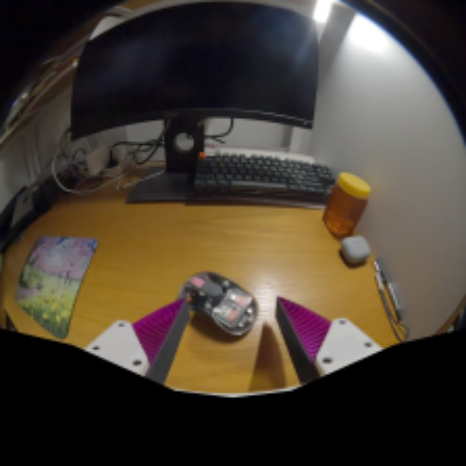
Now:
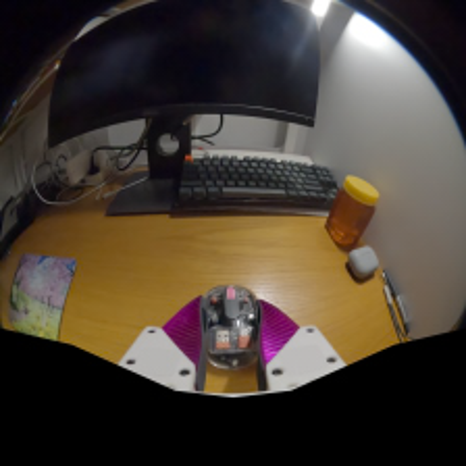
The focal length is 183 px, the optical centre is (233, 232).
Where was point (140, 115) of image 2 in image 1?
[159, 116]
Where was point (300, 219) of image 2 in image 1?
[300, 211]
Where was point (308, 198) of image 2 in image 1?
[307, 192]
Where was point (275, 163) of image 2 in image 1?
[279, 161]
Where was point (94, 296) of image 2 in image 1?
[115, 268]
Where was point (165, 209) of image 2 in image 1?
[181, 198]
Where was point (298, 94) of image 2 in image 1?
[298, 100]
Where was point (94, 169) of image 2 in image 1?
[113, 163]
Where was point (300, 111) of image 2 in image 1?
[300, 115]
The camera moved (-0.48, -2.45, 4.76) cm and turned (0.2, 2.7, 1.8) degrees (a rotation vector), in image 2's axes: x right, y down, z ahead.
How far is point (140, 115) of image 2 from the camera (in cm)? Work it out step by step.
Match in image 1: (159, 116)
Lens distortion: too large to triangulate
Estimated depth ≈ 22.1 cm
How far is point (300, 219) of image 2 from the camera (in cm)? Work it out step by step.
Match in image 1: (300, 211)
Lens distortion: small
With the camera's turn undone = (300, 211) rotated by (-0.2, -2.7, -1.8) degrees = (290, 210)
Shift in x = 290 - 300 = -10 px
Pixels from centre = 290 - 233 = 57 px
Depth = (focal length · move right - pixels from centre · move ahead) / shift = (183 · (-0.48) - 57 · 4.76) / (-10) = (-87.84 - 271.32) / (-10) = -359.16 / (-10) = 35.9 cm
